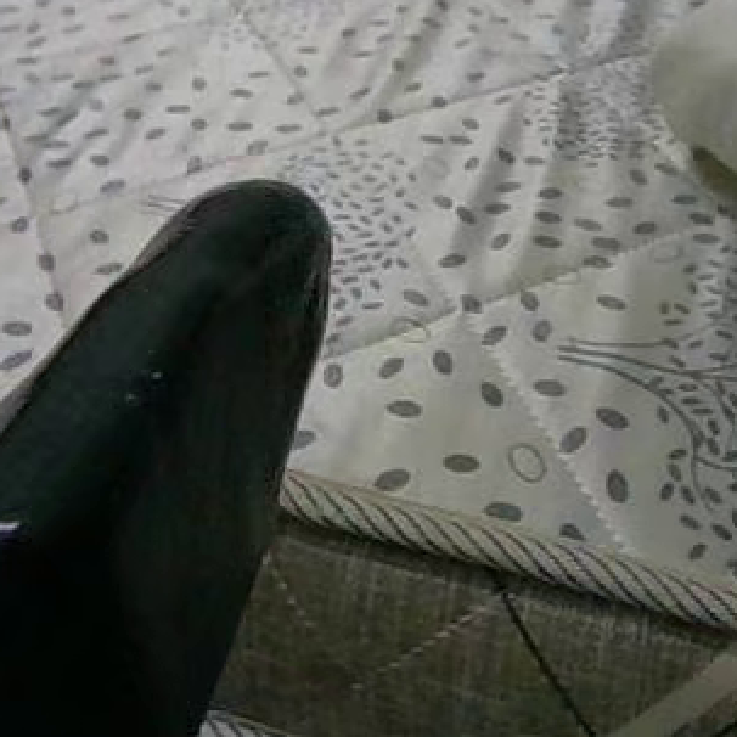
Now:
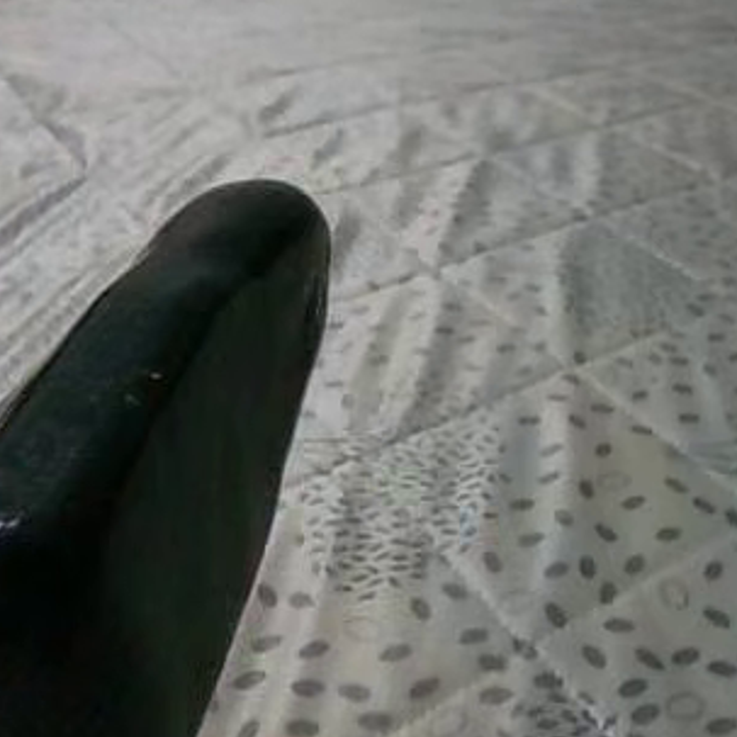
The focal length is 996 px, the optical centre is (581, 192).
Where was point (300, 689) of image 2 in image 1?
[543, 221]
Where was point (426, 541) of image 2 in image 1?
[640, 135]
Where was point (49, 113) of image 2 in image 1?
out of view
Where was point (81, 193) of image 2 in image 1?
out of view
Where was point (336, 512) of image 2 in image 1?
[559, 107]
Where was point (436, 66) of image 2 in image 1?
out of view
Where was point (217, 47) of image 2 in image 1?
out of view
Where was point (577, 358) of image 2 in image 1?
out of view
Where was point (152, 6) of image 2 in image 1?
out of view
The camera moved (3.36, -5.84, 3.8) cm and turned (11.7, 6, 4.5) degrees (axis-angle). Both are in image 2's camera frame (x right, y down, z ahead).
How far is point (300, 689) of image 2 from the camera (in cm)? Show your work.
Match in image 1: (543, 221)
Lens distortion: small
With the camera's turn undone = (543, 221) rotated by (-11.7, -6, -4.5) degrees = (446, 437)
Shift in y = 437 - 689 = -252 px
Pixels from centre = 437 - 192 = 245 px
Depth = (focal length × move down - pixels from centre × move ahead) / shift = (996 × (-5.84) - 245 × 3.8) / (-252) = (-5816.64 - 931) / (-252) = -6747.64 / (-252) = 26.8 cm
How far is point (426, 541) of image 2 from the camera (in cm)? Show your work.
Match in image 1: (640, 135)
Lens distortion: small
With the camera's turn undone = (640, 135) rotated by (-11.7, -6, -4.5) degrees = (539, 339)
Shift in y = 339 - 541 = -202 px
Pixels from centre = 339 - 192 = 147 px
Depth = (focal length × move down - pixels from centre × move ahead) / shift = (996 × (-5.84) - 147 × 3.8) / (-202) = (-5816.64 - 558.6) / (-202) = -6375.24 / (-202) = 31.6 cm
